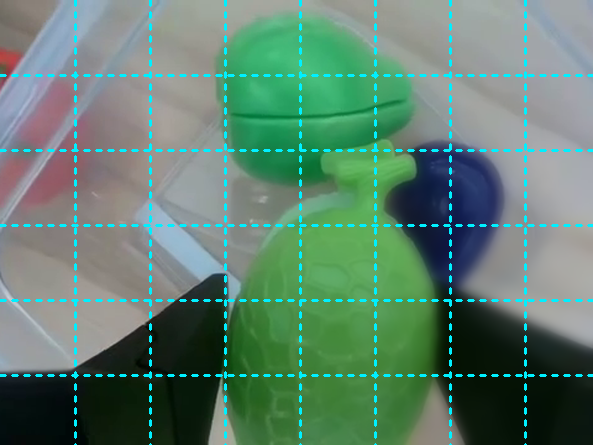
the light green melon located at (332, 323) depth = 7.9 cm
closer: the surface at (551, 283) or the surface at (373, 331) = The surface at (373, 331)
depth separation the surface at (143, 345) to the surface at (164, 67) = 9.5 cm
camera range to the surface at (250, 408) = 8.3 cm
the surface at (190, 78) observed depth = 16.1 cm
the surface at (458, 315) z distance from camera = 8.8 cm
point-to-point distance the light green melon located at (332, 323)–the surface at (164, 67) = 13.1 cm
